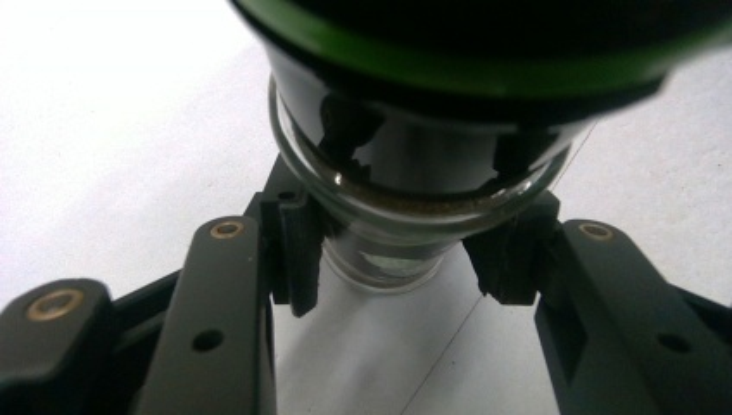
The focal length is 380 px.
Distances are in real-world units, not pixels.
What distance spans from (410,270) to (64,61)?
0.156m

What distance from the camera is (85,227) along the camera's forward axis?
0.123 m

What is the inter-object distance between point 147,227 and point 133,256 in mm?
10

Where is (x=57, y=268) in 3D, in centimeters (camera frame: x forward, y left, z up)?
(11.9, 9.8, -2.0)

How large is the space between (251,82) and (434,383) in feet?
0.401

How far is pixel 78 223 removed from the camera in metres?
0.123

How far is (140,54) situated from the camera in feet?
0.476

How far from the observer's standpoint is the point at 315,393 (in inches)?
4.26

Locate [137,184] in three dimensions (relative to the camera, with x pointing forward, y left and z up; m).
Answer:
(0.128, 0.078, 0.008)

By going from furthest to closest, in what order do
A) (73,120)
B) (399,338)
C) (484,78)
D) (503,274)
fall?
(73,120)
(399,338)
(503,274)
(484,78)

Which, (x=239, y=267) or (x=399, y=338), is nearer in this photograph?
(x=239, y=267)

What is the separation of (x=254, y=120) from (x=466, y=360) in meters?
0.108

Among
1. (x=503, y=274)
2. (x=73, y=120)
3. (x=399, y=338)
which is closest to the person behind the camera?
(x=503, y=274)

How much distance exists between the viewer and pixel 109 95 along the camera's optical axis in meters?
0.139

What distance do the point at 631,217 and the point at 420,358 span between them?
8.7cm

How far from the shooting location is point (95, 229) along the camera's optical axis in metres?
0.123

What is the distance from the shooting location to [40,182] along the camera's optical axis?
0.127 meters

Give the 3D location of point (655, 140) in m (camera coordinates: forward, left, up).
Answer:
(0.137, -0.108, 0.024)

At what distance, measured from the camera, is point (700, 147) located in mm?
136

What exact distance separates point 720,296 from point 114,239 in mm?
197

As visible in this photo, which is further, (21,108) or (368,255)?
(21,108)

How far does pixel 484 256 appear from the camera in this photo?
0.068m

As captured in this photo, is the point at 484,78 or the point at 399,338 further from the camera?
the point at 399,338
